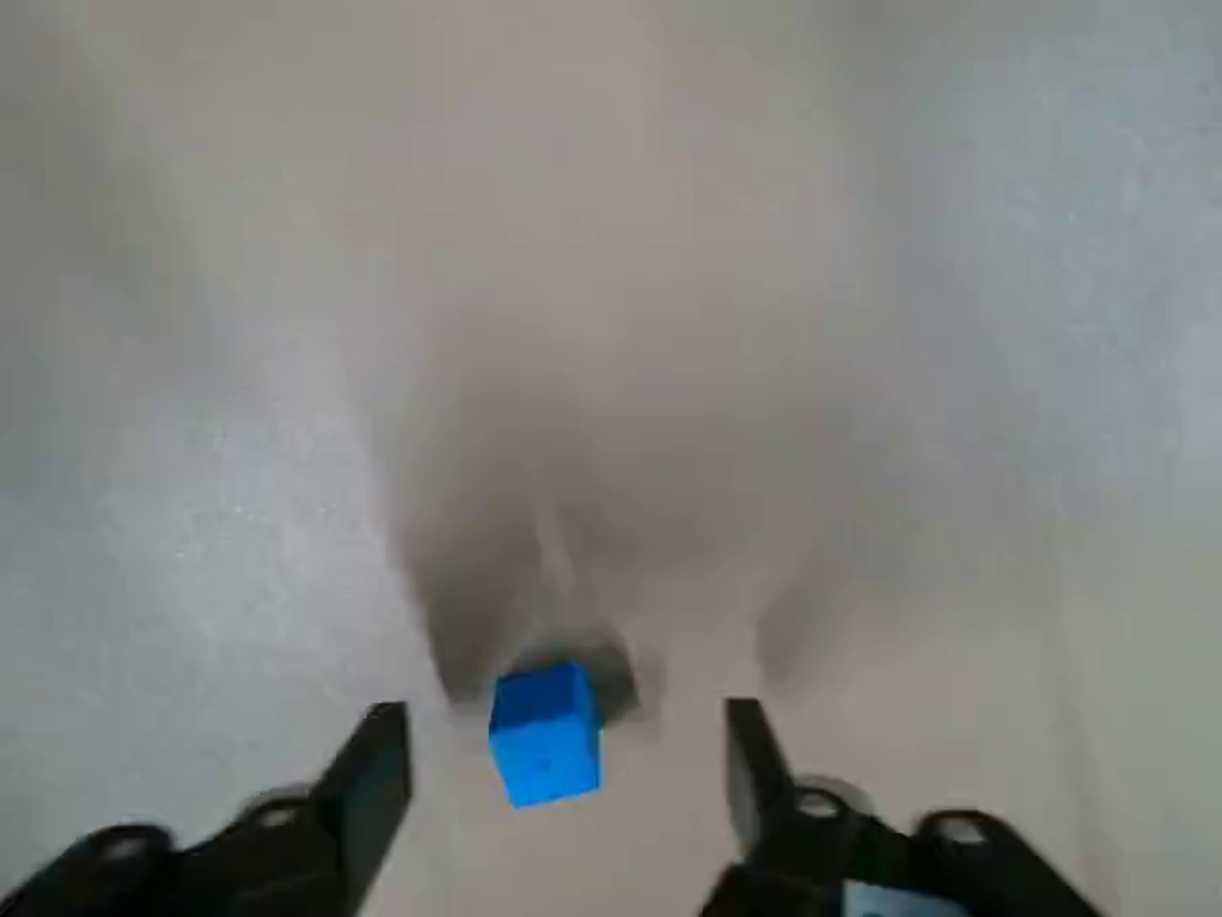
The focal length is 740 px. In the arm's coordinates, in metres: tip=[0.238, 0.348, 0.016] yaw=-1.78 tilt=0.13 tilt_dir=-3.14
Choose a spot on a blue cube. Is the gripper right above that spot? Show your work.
Blue cube: pixel (548, 730)
Going straight down, the gripper lands at: (573, 720)
Error right in the image ≈ -0.005 m
Error up in the image ≈ 0.004 m
Image right, in the arm's axes = (cos(yaw), sin(yaw)) = (cos(-1.78), sin(-1.78)) = (-0.208, -0.978)
Image up, in the arm's axes = (-sin(yaw), cos(yaw)) = (0.978, -0.208)
Move = error right × image right + error up × image up = -0.005 × (-0.208, -0.978) + 0.004 × (0.978, -0.208) = (0.005, 0.004) m
Goal = tip + move = (0.238, 0.348) + (0.005, 0.004) = (0.243, 0.352) m
Distance to move = √(0.005² + 0.004²) = 0.006 m
Lined up (within 0.02 m)? 0.006 < 0.02, so yes
